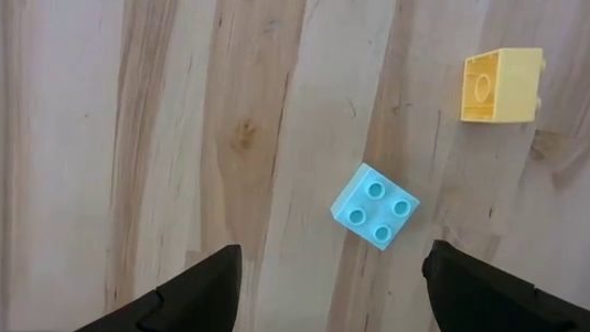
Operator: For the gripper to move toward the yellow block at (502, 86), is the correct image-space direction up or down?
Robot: up
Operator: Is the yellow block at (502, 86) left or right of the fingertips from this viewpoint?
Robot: right
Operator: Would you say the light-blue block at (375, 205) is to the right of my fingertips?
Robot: yes
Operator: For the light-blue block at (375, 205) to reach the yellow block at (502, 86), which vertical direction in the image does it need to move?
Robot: up
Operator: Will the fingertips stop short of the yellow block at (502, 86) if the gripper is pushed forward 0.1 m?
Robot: no
